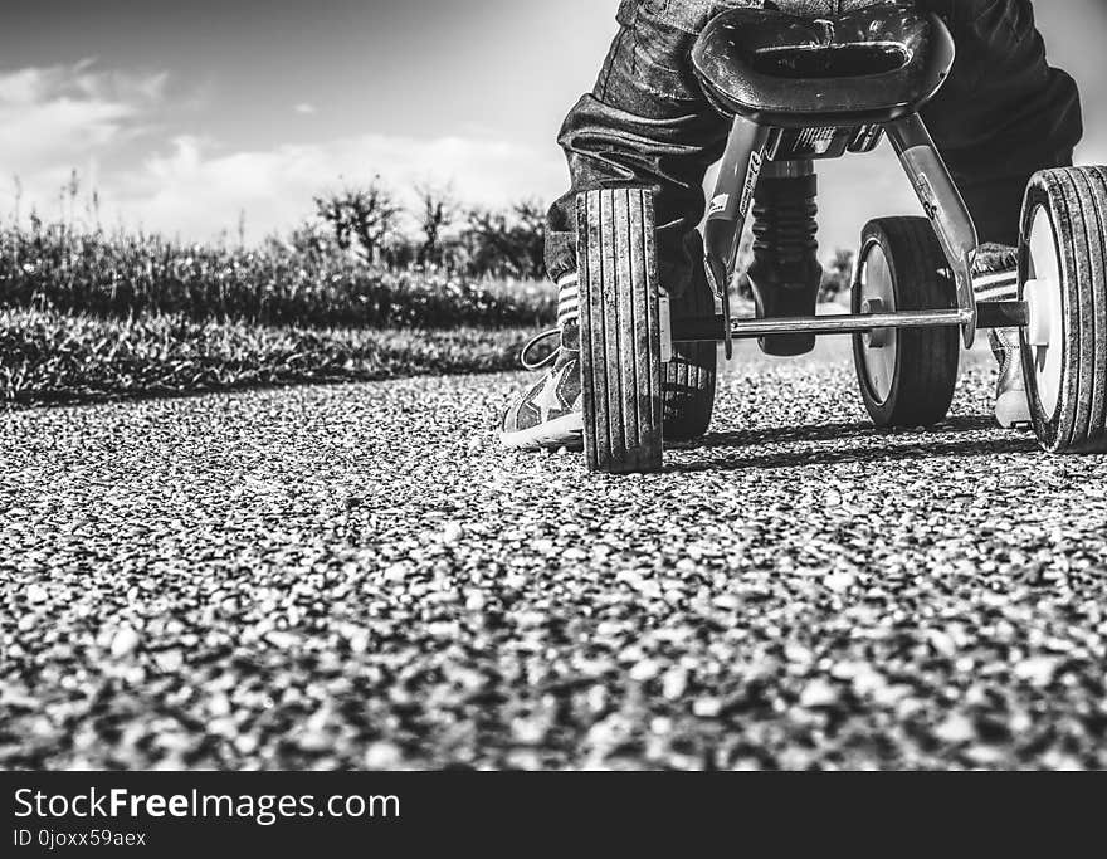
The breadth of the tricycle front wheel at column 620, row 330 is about 5.0 cm.
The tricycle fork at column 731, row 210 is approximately 2.8 cm in width.
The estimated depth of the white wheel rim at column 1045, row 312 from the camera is 107.7 cm.
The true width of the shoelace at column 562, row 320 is 0.5 cm.
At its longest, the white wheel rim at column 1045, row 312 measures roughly 13.9 cm.
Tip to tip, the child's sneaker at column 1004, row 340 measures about 13.0 cm.
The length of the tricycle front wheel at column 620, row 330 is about 18.1 cm.
